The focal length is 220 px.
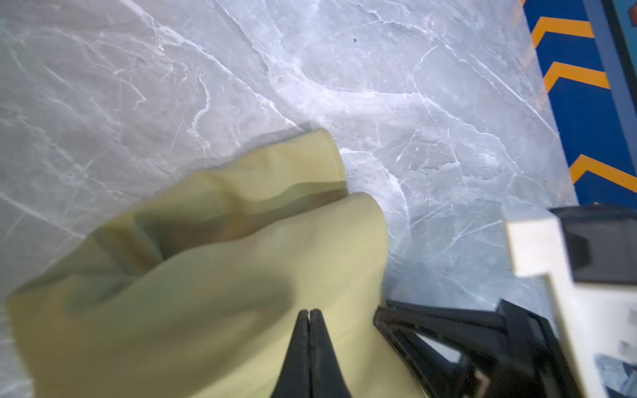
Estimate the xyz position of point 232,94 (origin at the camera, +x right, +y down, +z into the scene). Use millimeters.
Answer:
(-59, -71, 168)

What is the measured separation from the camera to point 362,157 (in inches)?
8.19

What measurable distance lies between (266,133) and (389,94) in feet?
0.462

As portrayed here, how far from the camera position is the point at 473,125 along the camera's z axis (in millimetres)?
282

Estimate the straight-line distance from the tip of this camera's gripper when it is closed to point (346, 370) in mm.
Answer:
100

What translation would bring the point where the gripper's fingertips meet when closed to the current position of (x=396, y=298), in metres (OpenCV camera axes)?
(0.079, 0.036, 0.108)

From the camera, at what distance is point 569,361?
0.116 metres

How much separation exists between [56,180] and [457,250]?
32.8 centimetres

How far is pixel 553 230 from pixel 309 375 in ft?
0.427

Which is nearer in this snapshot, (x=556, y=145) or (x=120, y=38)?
(x=120, y=38)

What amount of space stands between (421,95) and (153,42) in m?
0.252

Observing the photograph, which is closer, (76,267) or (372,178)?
(76,267)

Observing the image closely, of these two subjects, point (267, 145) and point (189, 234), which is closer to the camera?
point (189, 234)

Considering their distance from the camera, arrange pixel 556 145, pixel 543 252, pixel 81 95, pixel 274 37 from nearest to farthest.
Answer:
pixel 543 252
pixel 81 95
pixel 274 37
pixel 556 145

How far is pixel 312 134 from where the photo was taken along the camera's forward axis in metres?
0.180

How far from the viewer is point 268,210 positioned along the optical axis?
0.159 metres

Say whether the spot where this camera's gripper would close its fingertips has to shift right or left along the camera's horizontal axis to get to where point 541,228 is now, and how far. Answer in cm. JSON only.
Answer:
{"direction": "right", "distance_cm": 11.5}

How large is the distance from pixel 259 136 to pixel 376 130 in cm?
11.5

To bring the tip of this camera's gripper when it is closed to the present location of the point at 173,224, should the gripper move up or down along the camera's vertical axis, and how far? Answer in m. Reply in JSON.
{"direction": "up", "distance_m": 0.034}

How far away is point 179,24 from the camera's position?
0.526ft

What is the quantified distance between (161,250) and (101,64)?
0.379 feet

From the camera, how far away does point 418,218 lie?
225 millimetres

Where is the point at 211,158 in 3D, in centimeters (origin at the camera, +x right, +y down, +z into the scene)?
(-7.0, -2.4, 15.7)

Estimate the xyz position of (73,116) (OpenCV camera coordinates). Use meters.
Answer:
(-0.139, -0.043, 0.131)

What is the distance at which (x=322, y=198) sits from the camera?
17.8cm

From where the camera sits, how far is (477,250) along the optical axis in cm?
25.4

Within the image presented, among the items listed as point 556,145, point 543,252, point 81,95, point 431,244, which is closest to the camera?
point 543,252
